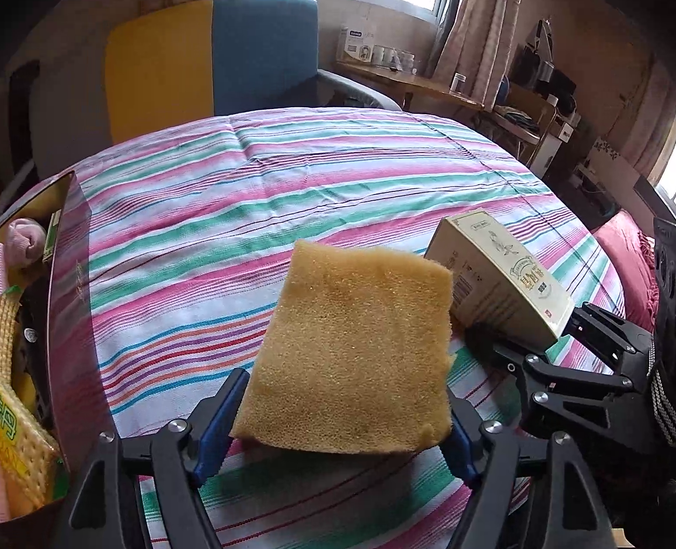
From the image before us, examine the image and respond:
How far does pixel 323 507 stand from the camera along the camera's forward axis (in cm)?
8.4

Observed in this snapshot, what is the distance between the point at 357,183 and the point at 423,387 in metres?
0.221

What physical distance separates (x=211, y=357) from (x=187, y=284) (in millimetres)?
56

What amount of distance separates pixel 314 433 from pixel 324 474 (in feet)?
0.151

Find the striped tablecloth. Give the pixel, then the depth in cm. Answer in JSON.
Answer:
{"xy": [296, 177], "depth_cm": 25.0}

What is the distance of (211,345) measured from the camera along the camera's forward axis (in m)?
0.129

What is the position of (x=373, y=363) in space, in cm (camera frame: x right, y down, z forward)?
(1.2, 2.9, 8.3)

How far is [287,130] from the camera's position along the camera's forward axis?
0.330 metres

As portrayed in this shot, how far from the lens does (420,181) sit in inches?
11.24

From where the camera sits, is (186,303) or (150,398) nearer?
(150,398)

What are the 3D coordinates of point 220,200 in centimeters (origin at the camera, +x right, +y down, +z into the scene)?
(-10.2, -6.6, 21.3)

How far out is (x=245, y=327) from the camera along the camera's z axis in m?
0.141

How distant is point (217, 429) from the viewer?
0.232 ft

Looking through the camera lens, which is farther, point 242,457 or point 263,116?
point 263,116

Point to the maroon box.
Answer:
(65, 273)

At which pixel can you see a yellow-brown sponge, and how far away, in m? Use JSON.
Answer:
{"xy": [353, 352], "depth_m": 0.085}

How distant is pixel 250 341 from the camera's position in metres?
0.136

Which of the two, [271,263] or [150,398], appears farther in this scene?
[271,263]

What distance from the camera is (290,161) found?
26.9 cm

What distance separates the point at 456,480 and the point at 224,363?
0.442 feet
